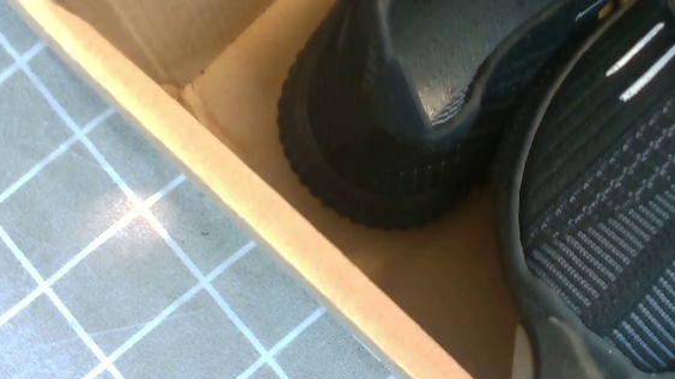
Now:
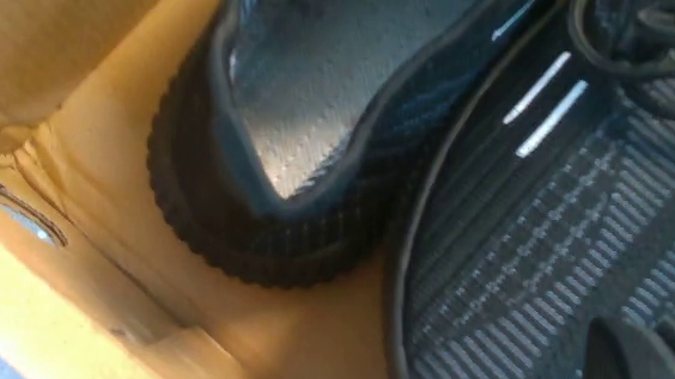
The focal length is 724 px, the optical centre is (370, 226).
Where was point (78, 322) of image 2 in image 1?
[283, 202]
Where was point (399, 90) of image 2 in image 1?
[505, 57]
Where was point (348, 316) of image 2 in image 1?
[434, 258]
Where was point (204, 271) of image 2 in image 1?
[315, 214]
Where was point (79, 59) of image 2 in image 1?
[225, 32]
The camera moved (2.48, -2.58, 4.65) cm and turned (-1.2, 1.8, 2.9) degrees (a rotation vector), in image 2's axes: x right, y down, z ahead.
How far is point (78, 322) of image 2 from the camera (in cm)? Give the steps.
In image 1: (283, 202)
Lens distortion: small
With the camera's turn undone = (283, 202) rotated by (1.2, -1.8, -2.9) degrees = (258, 192)
Disparity in x = 258 - 78 = 180 px
Pixels from centre = 258 - 370 = -112 px
Depth = (focal length * move right - pixels from centre * move ahead) / disparity = (724 * 2.48 - (-112) * 4.65) / 180 = (1795.52 - (-520.8)) / 180 = 2316.32 / 180 = 12.9 cm
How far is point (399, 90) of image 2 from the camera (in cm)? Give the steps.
In image 1: (505, 57)
Lens distortion: small
With the camera's turn undone = (505, 57) rotated by (1.2, -1.8, -2.9) degrees = (473, 36)
Disparity in x = 473 - 399 = 74 px
Pixels from centre = 473 - 370 = 103 px
Depth = (focal length * move right - pixels from centre * move ahead) / disparity = (724 * 2.48 - 103 * 4.65) / 74 = (1795.52 - 478.95) / 74 = 1316.57 / 74 = 17.8 cm
